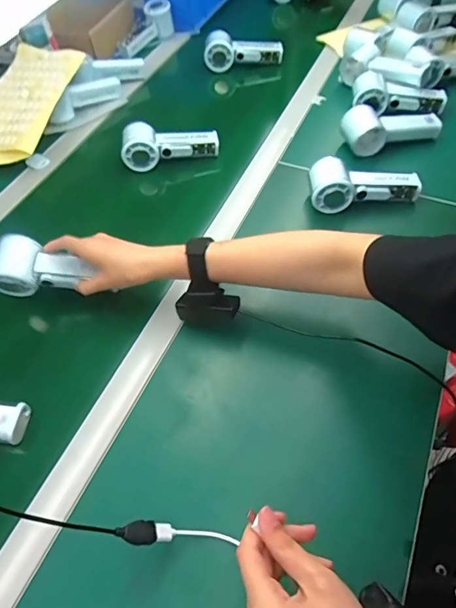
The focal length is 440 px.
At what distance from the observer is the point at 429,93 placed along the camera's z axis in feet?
2.400

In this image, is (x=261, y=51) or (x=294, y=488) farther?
(x=261, y=51)

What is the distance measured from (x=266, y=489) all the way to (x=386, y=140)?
551 mm

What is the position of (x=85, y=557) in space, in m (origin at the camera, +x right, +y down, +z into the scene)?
(-0.132, 0.235, 0.404)

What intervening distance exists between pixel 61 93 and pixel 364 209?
0.565m

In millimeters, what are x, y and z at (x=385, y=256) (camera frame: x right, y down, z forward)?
(137, -41, 380)

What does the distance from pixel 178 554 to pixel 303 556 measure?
0.592ft

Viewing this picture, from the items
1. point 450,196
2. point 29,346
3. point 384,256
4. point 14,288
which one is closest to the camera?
point 384,256

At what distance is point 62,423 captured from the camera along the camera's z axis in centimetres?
60.9

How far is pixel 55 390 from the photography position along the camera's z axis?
0.598 metres

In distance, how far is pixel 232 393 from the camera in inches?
18.55

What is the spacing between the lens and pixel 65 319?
600mm

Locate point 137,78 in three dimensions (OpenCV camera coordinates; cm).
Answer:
(-18.0, -44.8, 86.9)

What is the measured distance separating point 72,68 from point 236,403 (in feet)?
2.260

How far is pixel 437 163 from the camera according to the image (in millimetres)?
699

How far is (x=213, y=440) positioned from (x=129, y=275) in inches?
7.99

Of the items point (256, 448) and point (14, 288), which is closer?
point (256, 448)

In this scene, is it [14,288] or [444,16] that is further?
[444,16]

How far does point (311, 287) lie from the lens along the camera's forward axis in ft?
1.497

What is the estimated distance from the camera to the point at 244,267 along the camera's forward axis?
46.1cm

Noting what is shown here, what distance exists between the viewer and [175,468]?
44.6cm

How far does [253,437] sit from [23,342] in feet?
1.130

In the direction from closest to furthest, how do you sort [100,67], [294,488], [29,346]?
[294,488]
[29,346]
[100,67]
